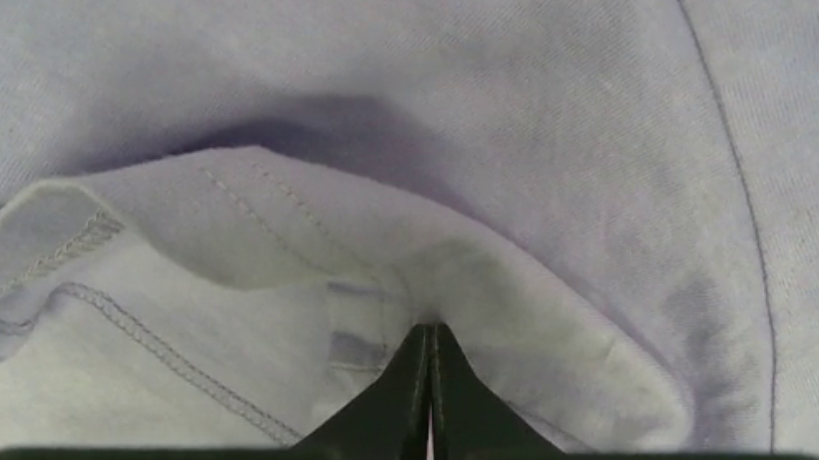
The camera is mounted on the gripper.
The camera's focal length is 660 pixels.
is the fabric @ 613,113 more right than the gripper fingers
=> Yes
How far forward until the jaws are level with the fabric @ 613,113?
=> 2 centimetres
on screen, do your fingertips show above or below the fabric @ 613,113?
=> Below
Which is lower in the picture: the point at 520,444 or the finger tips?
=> The point at 520,444
